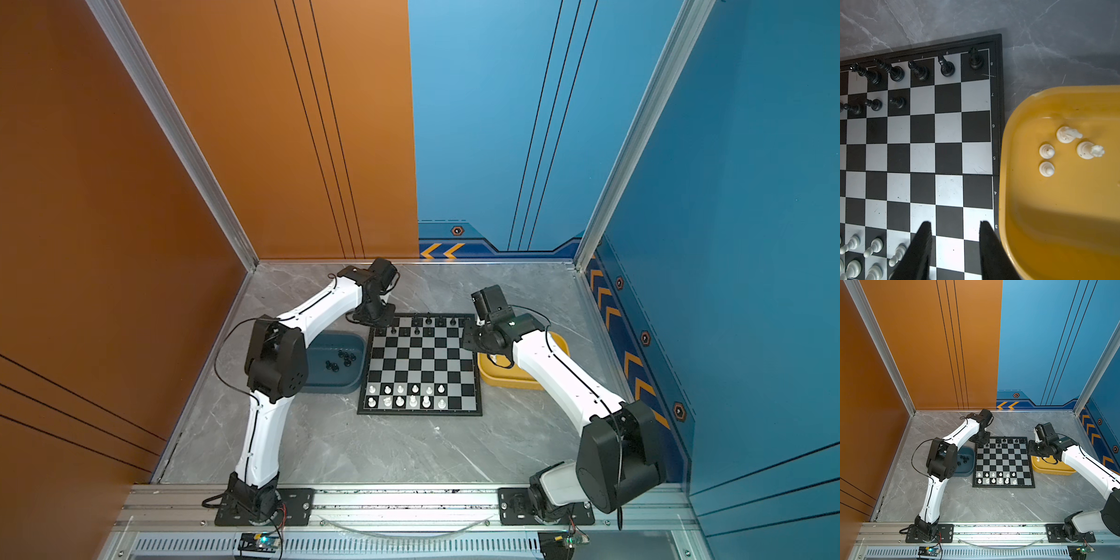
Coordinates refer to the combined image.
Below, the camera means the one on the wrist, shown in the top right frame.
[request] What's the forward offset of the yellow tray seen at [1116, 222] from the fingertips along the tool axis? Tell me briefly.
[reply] Estimated 60 millimeters.
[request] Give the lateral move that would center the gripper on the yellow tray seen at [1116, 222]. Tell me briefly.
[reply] Probably 172 millimeters to the right.
